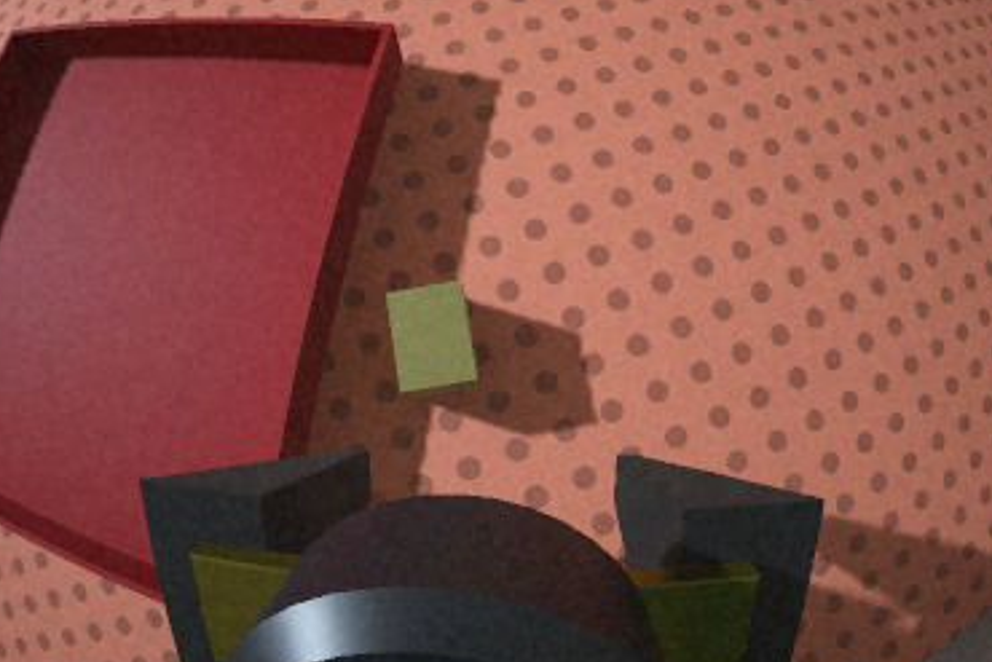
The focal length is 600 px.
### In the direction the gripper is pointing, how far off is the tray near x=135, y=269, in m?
0.069 m

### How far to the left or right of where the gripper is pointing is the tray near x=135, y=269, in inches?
6.4 in to the left

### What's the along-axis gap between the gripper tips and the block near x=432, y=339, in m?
0.039 m

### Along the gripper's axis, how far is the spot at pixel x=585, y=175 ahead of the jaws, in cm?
9.0 cm

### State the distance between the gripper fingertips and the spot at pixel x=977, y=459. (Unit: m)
0.232 m

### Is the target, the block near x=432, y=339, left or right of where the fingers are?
left

